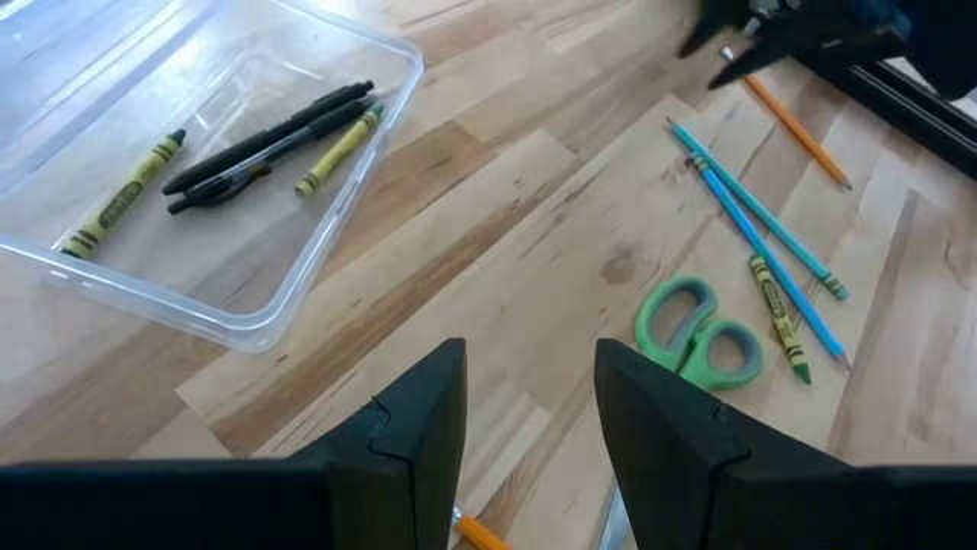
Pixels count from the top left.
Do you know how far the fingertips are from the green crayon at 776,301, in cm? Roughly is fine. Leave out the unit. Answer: 28
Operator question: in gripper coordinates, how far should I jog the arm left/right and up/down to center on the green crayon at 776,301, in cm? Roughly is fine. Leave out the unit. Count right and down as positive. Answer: (18, 7)
